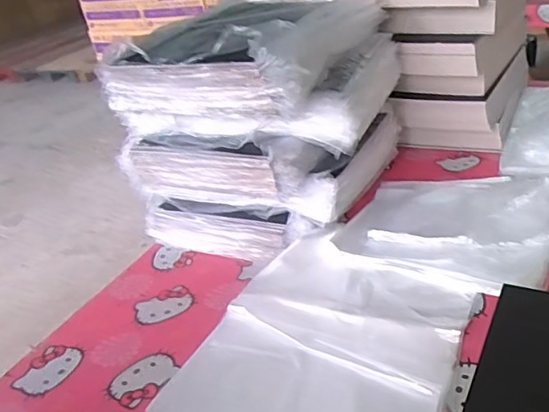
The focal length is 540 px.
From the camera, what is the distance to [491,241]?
2.507 feet

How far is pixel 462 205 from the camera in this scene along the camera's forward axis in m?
0.864

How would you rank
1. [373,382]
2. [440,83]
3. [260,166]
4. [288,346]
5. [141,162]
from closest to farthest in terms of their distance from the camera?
[373,382], [288,346], [260,166], [141,162], [440,83]

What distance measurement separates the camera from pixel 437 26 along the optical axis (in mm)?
961

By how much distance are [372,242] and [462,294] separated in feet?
0.571

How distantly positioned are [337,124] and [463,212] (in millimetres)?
258

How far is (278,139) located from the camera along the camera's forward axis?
0.784 meters

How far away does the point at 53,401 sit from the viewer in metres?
0.729

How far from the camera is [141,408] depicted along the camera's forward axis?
68.3cm

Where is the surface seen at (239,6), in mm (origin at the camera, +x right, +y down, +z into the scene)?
(-64, -391, 1078)

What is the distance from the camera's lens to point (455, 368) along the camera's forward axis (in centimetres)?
61.2

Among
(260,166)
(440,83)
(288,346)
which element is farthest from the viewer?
(440,83)

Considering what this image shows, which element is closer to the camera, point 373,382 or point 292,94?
point 373,382

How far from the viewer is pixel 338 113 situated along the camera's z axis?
772mm

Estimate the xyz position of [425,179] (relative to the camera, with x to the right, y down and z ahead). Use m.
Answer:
(0.293, -0.051, 1.014)

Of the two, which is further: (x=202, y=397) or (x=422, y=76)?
(x=422, y=76)

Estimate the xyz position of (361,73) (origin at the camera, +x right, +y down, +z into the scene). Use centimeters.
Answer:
(14.0, -21.2, 85.2)

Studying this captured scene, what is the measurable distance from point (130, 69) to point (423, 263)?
1.687 feet

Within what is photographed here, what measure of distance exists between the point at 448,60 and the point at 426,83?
2.79 inches

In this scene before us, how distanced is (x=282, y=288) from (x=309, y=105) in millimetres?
267

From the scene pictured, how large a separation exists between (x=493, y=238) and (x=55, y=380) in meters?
0.635

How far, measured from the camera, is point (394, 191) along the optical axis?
38.32 inches

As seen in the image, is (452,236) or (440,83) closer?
(452,236)
